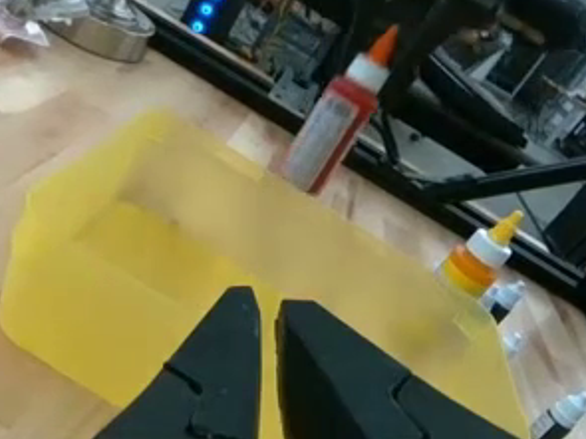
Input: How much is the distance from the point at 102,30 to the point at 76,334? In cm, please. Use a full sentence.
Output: The vector from the point at 102,30 to the point at 76,334 has a length of 45.7 centimeters.
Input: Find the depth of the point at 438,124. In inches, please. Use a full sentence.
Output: The z-distance from the camera to the point at 438,124 is 44.5 inches.
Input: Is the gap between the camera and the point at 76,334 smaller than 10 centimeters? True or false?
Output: false
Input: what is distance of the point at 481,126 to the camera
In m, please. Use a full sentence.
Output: The point at 481,126 has a depth from the camera of 1.157 meters.
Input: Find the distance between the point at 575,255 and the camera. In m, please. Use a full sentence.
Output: The distance between the lens and the point at 575,255 is 0.893 meters.
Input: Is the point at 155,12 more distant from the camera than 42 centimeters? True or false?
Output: true
